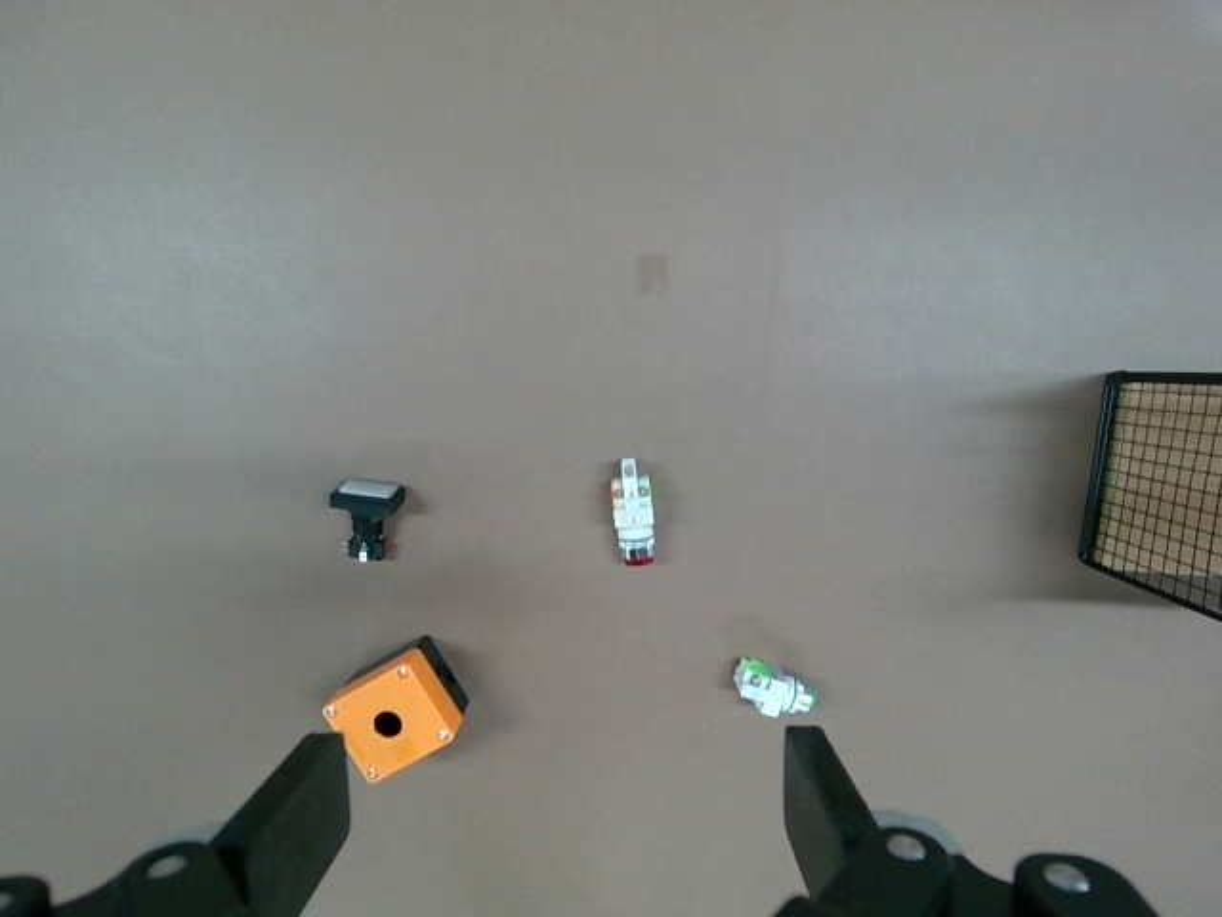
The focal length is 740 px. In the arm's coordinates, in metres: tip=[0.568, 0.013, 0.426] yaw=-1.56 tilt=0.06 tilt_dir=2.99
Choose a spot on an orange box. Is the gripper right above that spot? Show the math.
Orange box: at (401, 707)
Going straight down, the gripper lands at: (609, 465)
Offset right in the image ≈ -0.159 m
Offset up in the image ≈ -0.171 m
Image right, in the arm's axes = (cos(yaw), sin(yaw)) = (cos(-1.56), sin(-1.56)) = (0.011, -1.000)
Image up, in the arm's axes = (-sin(yaw), cos(yaw)) = (1.000, 0.011)
Move = offset right × image right + offset up × image up = -0.159 × (0.011, -1.000) + (-0.171) × (1.000, 0.011) = (-0.173, 0.157) m
New position = tip + move = (0.568, 0.013) + (-0.173, 0.157) = (0.395, 0.170) m
Distance to move = √((-0.173)² + 0.157²) = 0.234 m
Lined up (within 0.02 m)? 0.234 ≥ 0.02, so no
